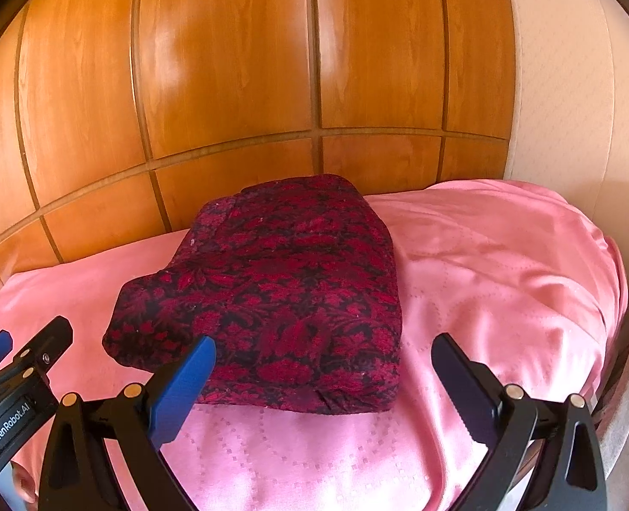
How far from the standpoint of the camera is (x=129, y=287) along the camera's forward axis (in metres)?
0.13

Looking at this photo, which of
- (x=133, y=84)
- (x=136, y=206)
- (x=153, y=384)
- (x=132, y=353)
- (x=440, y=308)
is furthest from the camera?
(x=136, y=206)

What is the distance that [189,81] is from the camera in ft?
1.33

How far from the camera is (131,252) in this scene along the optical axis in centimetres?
46.0

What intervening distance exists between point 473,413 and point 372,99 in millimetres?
640

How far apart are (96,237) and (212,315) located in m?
0.64

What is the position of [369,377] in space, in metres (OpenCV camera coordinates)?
(0.032, 0.071, 0.140)

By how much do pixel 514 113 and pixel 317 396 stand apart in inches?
42.70

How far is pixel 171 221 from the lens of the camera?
1.855 ft

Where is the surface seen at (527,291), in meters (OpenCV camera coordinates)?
(0.300, 0.048, 0.282)

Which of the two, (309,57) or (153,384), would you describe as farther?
(309,57)

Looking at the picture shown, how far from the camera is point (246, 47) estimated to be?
397 millimetres

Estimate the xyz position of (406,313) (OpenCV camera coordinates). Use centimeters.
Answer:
(9.9, 6.2, 26.9)

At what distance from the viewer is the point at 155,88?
0.39 metres

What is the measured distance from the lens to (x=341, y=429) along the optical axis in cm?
17.4

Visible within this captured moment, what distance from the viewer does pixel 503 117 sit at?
66.1 cm

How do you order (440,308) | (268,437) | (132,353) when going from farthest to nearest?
1. (440,308)
2. (268,437)
3. (132,353)

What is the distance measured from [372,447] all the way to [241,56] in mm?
631

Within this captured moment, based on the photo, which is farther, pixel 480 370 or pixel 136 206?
pixel 136 206

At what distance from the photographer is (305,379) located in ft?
0.43

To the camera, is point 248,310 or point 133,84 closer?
point 248,310

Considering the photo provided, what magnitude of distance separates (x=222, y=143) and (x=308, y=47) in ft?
0.92

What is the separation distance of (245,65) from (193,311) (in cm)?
51.3
